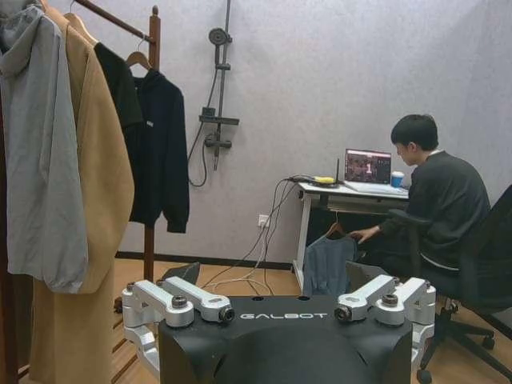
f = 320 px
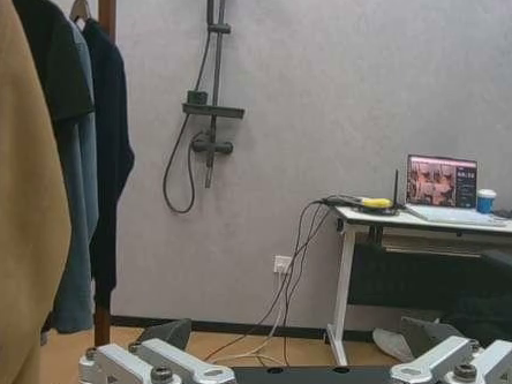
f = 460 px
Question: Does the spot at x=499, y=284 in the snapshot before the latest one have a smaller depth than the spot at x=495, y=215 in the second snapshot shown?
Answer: yes

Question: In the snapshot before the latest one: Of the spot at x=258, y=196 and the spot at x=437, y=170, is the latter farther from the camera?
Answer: no

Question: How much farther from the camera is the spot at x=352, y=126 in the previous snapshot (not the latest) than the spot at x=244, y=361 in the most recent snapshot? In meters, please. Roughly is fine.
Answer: 0.3 m

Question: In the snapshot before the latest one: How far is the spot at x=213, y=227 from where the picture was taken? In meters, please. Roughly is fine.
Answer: approx. 2.4 m

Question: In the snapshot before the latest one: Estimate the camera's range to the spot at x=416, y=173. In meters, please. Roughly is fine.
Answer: approx. 1.5 m

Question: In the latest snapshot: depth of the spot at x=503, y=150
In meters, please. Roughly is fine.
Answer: approx. 2.2 m

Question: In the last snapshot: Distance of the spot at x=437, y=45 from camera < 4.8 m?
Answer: yes

